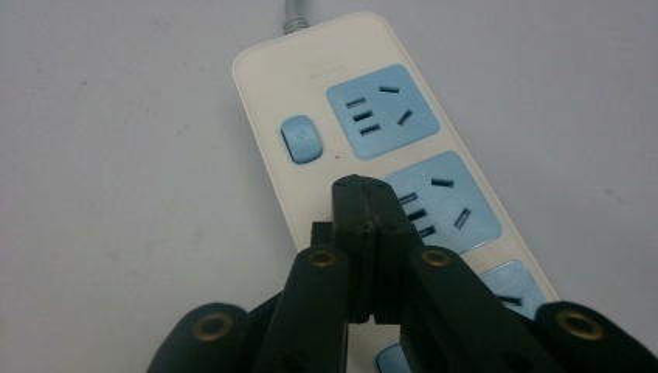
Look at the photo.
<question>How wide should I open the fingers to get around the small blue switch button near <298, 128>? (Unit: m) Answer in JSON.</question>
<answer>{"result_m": 0.011}</answer>
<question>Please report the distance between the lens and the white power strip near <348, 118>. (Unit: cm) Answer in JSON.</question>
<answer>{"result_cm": 12.6}</answer>
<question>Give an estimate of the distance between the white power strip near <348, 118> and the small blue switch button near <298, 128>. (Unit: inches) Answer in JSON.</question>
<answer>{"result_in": 0.7}</answer>
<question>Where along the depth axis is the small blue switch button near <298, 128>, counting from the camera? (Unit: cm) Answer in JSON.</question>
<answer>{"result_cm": 12.4}</answer>
